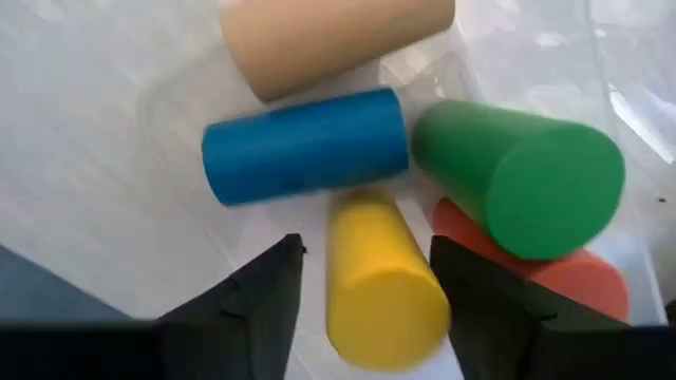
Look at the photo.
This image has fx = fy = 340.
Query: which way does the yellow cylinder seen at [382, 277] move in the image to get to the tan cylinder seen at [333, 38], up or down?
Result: Up
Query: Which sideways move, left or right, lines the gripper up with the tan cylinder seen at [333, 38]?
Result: Left
